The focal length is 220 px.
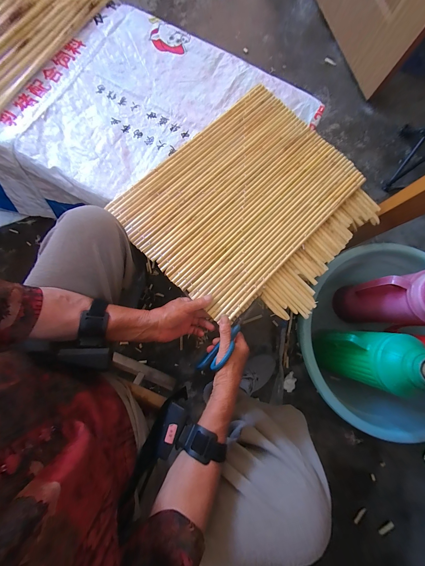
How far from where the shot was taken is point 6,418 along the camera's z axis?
0.610 ft

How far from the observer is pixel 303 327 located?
57.7cm

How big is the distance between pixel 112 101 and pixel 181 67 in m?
0.180

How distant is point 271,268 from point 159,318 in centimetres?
23.2

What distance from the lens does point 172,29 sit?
1.726ft

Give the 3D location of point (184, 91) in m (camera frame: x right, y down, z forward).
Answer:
(-0.063, -0.433, 0.507)

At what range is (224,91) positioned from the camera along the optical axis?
0.514 meters

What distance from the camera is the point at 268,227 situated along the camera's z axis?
1.494 ft

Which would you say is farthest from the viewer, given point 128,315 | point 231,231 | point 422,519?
point 422,519

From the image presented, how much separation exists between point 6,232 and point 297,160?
0.869 meters

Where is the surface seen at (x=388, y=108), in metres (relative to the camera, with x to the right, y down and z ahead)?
(0.691, -0.686, 0.880)

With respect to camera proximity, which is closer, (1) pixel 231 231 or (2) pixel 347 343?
(1) pixel 231 231

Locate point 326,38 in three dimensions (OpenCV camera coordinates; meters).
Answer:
(0.453, -0.974, 0.891)

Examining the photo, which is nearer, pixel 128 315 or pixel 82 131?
pixel 128 315

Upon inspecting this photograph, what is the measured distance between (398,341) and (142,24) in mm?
913

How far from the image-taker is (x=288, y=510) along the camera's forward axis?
28.1cm

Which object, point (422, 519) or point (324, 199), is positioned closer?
point (324, 199)

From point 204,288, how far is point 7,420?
0.302 m

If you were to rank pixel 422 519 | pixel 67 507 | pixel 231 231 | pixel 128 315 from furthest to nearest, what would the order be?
pixel 422 519, pixel 231 231, pixel 128 315, pixel 67 507

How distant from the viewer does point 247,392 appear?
1.997ft

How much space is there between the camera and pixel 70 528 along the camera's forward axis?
6.99 inches

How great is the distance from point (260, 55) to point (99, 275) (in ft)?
3.616

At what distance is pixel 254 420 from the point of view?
0.424m
